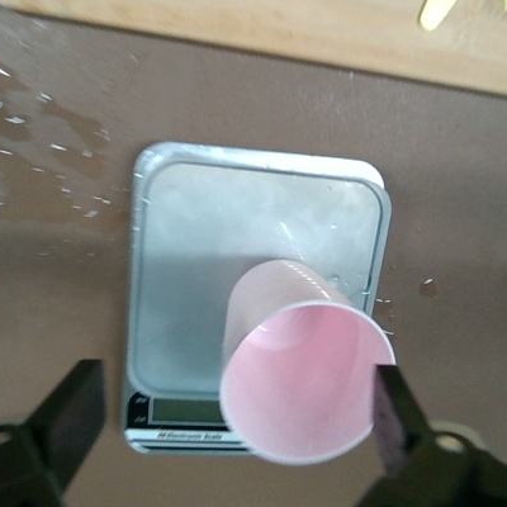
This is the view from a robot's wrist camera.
Q1. Is the pink cup still farther away than 0.2m along the line the tool tip is pointing?
A1. No.

Q2. Relative to the gripper, is the pink cup on the left?
A2. No.

